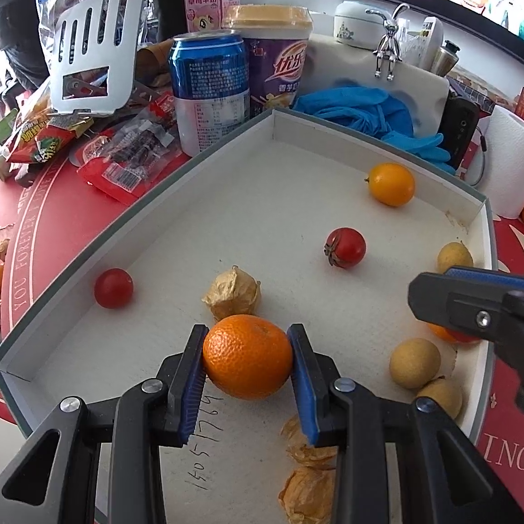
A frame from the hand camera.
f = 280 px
**Question:** How wide is the mandarin at <248, 357> from the gripper's point of view?
a: 0.07 m
b: 0.02 m
c: 0.03 m
d: 0.01 m
**Answer:** c

**Question:** The shallow white tray at <345, 128> and the blue can at <211, 89>: distance?
a: 0.17 m
b: 0.11 m
**Answer:** b

**Question:** closer one? the mandarin at <248, 357> / the purple cup at <277, 62>
a: the mandarin
b: the purple cup
**Answer:** a

